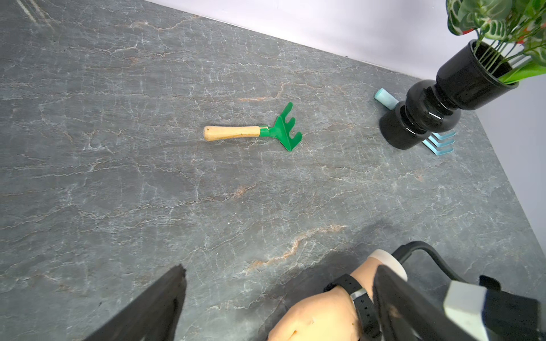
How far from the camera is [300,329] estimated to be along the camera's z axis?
197 mm

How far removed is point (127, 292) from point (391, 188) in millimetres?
440

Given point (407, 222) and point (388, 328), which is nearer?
point (388, 328)

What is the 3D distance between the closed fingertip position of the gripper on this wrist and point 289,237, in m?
0.202

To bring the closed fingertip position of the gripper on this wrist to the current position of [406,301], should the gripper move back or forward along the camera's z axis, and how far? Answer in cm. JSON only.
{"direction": "back", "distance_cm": 2.2}

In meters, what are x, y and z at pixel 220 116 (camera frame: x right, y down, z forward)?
(-0.096, -0.085, 0.337)

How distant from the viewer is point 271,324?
0.802 ft

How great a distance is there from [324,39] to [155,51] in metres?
0.387

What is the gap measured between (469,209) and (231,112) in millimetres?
538

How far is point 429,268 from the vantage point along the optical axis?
336mm

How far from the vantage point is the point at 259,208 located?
11.62 inches

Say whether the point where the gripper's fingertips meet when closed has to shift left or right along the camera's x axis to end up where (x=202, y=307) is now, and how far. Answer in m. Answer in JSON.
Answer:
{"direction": "left", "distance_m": 0.089}

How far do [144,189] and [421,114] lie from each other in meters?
0.476

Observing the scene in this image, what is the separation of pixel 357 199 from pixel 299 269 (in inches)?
6.20

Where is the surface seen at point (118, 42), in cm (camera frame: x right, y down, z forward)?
(-27.7, -20.7, 33.6)

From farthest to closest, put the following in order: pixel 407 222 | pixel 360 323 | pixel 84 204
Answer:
1. pixel 407 222
2. pixel 84 204
3. pixel 360 323

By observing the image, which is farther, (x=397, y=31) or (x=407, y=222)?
(x=397, y=31)

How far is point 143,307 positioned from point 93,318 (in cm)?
22.7

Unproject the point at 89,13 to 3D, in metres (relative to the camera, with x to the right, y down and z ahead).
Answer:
(-0.334, -0.259, 0.342)

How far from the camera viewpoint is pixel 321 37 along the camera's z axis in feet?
1.593

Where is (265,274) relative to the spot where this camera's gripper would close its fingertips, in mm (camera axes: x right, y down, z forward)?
(-14, 87, 168)

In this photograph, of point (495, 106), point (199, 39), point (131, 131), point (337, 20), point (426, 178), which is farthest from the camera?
point (495, 106)

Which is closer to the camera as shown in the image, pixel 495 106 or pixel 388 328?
pixel 388 328

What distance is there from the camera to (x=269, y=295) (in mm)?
255

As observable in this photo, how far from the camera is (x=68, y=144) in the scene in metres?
0.258

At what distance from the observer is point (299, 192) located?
32.3 cm

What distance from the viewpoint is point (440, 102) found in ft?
1.107
